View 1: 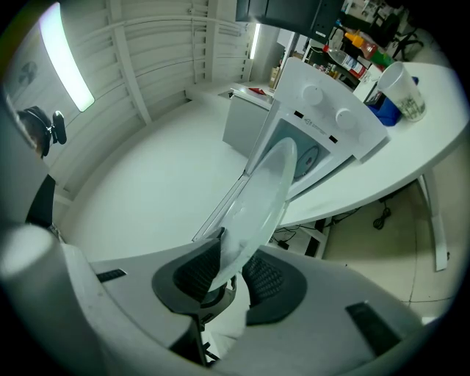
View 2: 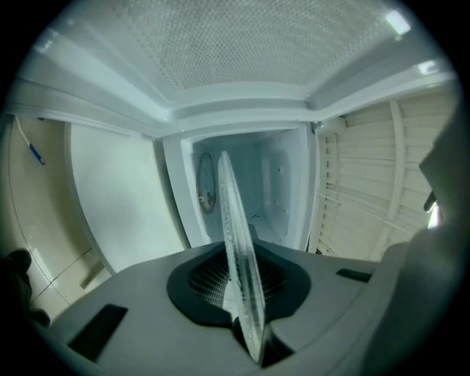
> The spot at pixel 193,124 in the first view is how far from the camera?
5.0 ft
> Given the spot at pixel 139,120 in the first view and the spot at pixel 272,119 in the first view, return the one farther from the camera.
The spot at pixel 139,120 in the first view
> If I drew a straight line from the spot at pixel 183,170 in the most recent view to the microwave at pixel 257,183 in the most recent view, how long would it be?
1.1 ft
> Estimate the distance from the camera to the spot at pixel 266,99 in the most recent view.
0.3 ft
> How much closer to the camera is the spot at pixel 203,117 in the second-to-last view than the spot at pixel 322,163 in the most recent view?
2.3 ft
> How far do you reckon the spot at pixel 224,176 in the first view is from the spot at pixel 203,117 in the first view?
4.0 ft
